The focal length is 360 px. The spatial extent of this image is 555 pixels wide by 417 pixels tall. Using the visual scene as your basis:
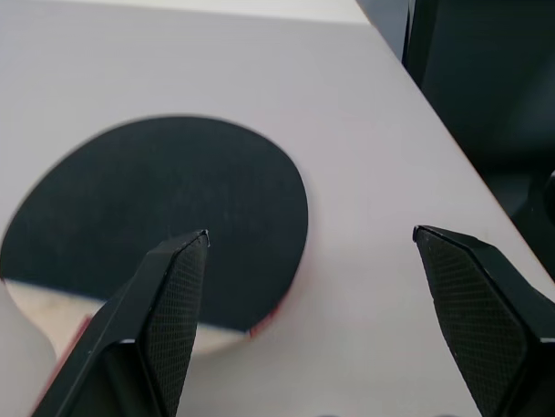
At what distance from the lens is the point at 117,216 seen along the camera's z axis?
20.3cm

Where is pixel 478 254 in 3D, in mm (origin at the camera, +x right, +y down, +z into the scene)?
(43, 10, 77)

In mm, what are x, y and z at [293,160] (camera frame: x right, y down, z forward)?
(12, -35, 259)

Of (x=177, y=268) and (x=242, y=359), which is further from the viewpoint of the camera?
(x=242, y=359)

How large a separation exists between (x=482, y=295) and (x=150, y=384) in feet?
0.218

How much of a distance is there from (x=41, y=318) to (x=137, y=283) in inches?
4.91

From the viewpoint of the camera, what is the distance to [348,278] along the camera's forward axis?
0.630ft

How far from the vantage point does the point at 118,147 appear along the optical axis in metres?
0.243

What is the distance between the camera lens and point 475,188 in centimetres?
25.7

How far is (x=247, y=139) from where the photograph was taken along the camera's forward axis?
0.867 ft

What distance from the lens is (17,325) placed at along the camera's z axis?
6.46 inches

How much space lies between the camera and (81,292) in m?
0.171

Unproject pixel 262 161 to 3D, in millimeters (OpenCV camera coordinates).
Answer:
(-10, -32, 248)

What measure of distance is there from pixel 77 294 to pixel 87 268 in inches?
0.56

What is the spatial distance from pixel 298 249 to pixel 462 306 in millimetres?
124

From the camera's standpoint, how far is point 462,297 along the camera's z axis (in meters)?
0.081

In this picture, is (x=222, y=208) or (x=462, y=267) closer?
(x=462, y=267)

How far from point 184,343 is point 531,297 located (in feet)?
0.233

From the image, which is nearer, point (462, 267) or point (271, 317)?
point (462, 267)

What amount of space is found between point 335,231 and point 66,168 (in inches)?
6.79

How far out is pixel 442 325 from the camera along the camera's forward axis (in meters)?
0.091

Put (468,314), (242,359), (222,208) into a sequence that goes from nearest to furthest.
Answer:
(468,314), (242,359), (222,208)

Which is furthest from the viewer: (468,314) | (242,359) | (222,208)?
(222,208)
